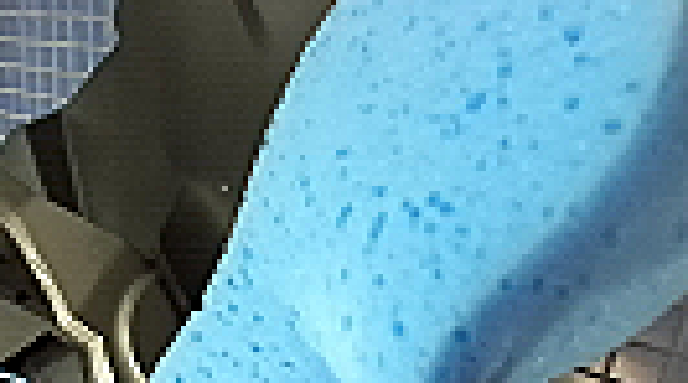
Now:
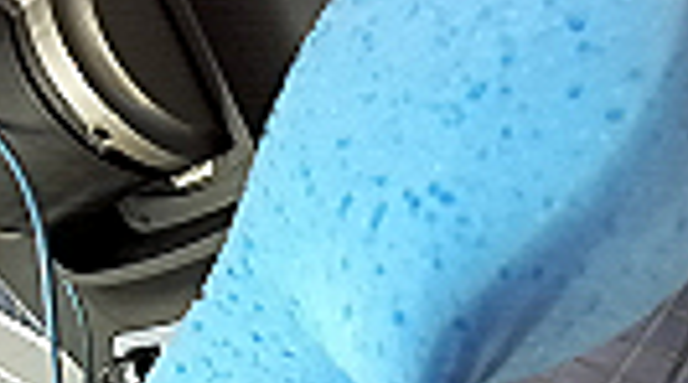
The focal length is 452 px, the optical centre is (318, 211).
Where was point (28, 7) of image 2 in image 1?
[95, 345]
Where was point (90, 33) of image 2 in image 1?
[131, 357]
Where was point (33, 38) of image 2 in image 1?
[97, 363]
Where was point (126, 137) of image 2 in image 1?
out of view
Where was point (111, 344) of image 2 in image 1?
out of view
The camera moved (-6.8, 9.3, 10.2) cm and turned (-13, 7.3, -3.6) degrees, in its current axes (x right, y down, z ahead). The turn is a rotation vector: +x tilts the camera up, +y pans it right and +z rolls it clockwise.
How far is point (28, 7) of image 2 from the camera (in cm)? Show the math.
Same point in image 1: (95, 345)
Lens distortion: small
Corrected for the turn = (95, 345) rotated by (13, -7.3, 3.6) degrees = (23, 228)
Disparity in y = 228 - 7 = 221 px
Pixels from centre = 228 - 211 = 17 px
Depth = (focal length × move down - pixels from centre × move ahead) / disparity = (452 × 9.3 - 17 × 10.2) / 221 = (4203.6 - 173.4) / 221 = 4030.2 / 221 = 18.2 cm
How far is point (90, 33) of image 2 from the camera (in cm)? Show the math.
Same point in image 1: (131, 357)
Lens distortion: small
Corrected for the turn = (131, 357) rotated by (13, -7.3, 3.6) degrees = (64, 241)
Disparity in y = 241 - 33 = 208 px
Pixels from centre = 241 - 211 = 30 px
Depth = (focal length × move down - pixels from centre × move ahead) / disparity = (452 × 9.3 - 30 × 10.2) / 208 = (4203.6 - 306) / 208 = 3897.6 / 208 = 18.7 cm
